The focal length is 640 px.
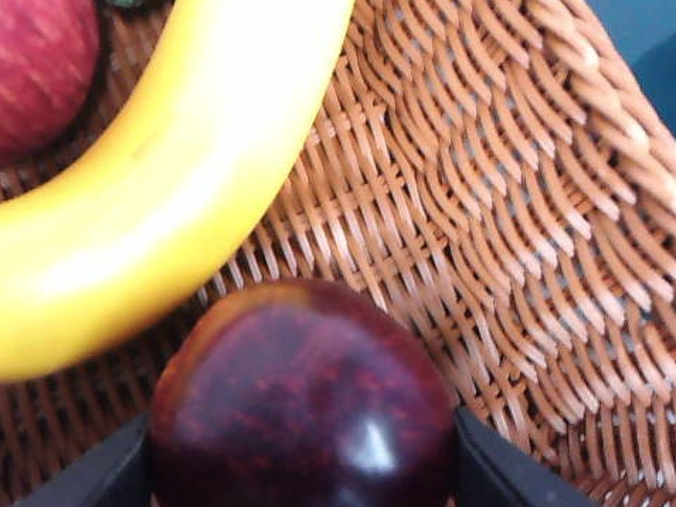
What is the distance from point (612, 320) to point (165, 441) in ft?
0.335

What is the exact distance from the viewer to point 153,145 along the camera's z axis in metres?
0.142

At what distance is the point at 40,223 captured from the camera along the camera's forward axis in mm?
131

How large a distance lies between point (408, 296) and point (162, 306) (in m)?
0.071

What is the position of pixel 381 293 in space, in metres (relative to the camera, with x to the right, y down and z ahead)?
(0.012, 0.011, 0.181)

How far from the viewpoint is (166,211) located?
0.137 metres

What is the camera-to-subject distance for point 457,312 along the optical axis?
0.179 meters

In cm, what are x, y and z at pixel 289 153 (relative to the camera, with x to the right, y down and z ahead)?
(-1.1, -2.4, 15.2)

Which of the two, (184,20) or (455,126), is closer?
(184,20)

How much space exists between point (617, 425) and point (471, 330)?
0.138 ft

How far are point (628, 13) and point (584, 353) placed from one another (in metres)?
0.130

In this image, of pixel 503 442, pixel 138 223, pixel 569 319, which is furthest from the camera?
pixel 569 319

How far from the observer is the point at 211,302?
0.572 feet

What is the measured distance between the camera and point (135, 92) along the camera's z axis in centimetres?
15.5

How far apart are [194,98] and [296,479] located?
8.5cm

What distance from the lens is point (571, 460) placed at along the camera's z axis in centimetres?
16.3

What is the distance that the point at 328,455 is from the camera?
10.1cm

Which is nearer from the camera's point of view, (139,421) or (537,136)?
(139,421)

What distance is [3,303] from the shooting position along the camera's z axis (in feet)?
0.411

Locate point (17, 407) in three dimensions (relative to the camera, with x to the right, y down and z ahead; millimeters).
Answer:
(-82, 39, 160)

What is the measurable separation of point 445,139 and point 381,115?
0.086 feet

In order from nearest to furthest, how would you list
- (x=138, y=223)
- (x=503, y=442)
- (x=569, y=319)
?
(x=503, y=442)
(x=138, y=223)
(x=569, y=319)

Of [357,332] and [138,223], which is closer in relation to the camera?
[357,332]
